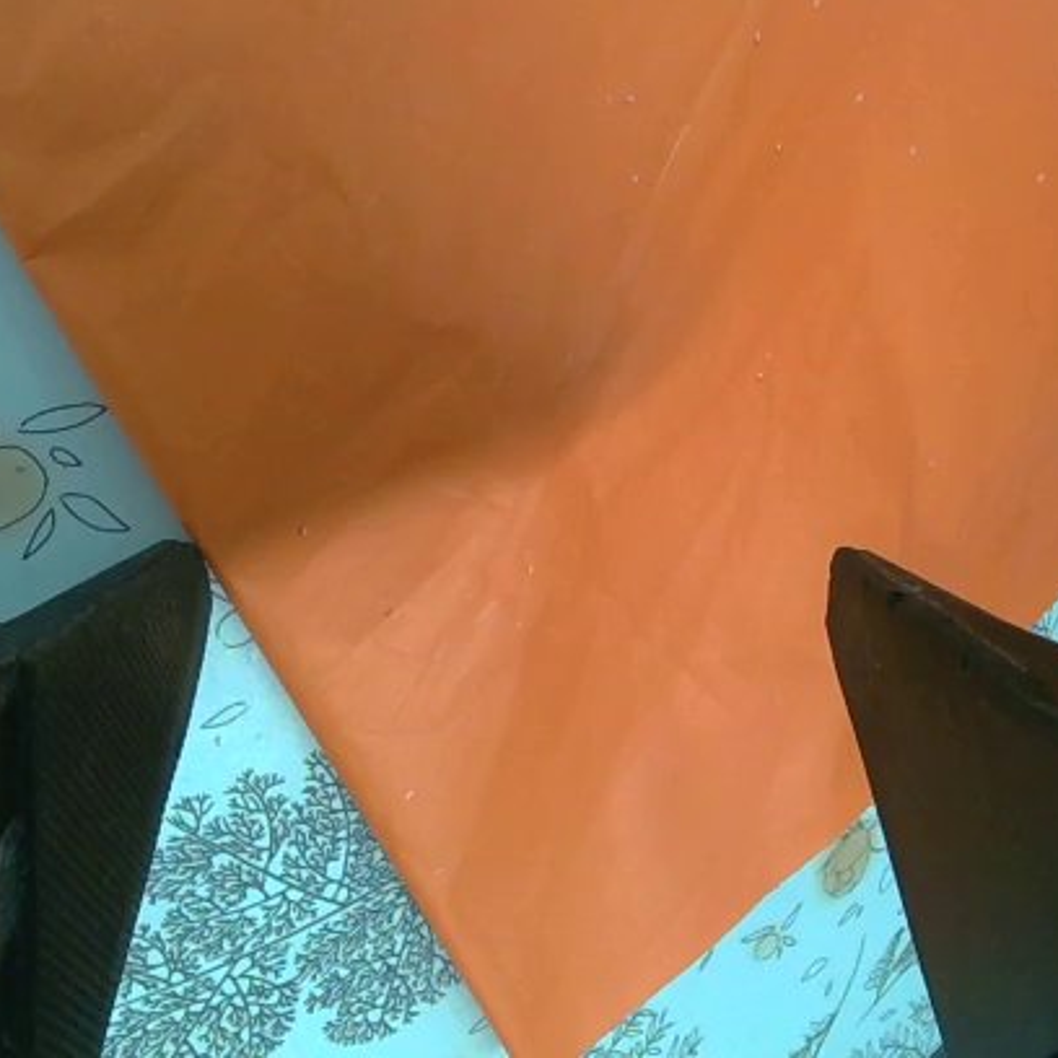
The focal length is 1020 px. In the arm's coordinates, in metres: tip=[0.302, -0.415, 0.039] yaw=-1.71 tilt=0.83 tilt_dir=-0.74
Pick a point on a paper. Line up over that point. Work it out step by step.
Paper: pixel (561, 226)
Going straight down, the gripper lands at: (434, 521)
Offset right in the image ≈ 0.023 m
Offset up in the image ≈ 0.049 m
Image right, in the arm's axes = (cos(yaw), sin(yaw)) = (cos(-1.71), sin(-1.71)) = (-0.139, -0.990)
Image up, in the arm's axes = (-sin(yaw), cos(yaw)) = (0.990, -0.139)
Move = offset right · image right + offset up · image up = 0.023 · (-0.139, -0.990) + 0.049 · (0.990, -0.139) = (0.045, -0.030) m
Target = tip + move = (0.302, -0.415) + (0.045, -0.030) = (0.347, -0.445) m
Length of the move = √(0.045² + (-0.030)²) = 0.054 m
Lined up before moving (within 0.02 m)? 0.054 ≥ 0.02, so no
